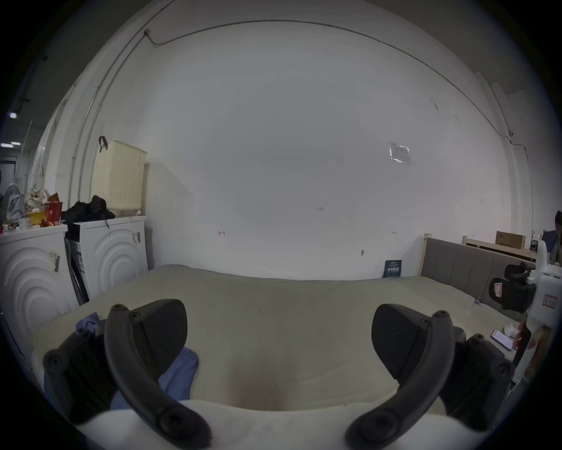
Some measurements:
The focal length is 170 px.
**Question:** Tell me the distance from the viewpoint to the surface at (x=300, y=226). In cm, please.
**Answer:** About 105.7cm from the camera.

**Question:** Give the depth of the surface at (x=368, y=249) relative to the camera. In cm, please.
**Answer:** Approximately 107.7cm.

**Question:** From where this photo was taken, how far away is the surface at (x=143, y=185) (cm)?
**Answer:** Depth: 102.3cm.

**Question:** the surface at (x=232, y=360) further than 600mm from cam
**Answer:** No.

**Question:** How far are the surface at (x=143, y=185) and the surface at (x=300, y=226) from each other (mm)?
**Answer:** approx 1288mm

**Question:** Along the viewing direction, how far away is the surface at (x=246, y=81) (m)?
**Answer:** Close to 0.948m.

